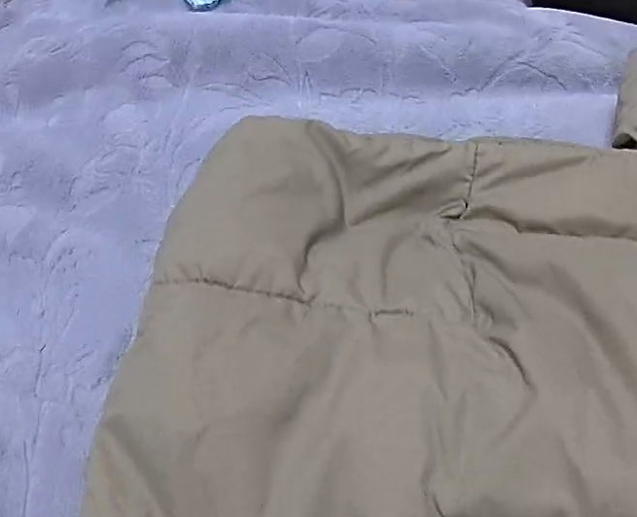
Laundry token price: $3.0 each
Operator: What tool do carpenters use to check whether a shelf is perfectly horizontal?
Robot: A spirit level
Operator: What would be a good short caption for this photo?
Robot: Tan stitched fabric item resting on a plush lavender cover.
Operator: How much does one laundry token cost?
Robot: $3.0
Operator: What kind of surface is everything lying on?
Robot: A soft, pale lavender textured blanket
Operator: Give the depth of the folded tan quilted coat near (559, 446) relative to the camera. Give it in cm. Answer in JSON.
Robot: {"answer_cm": 15.4}
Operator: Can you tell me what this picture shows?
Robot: A tan, padded-looking piece of fabric with stitched seams, possibly a garment, lies on a soft pale lavender cover with an embossed pattern.
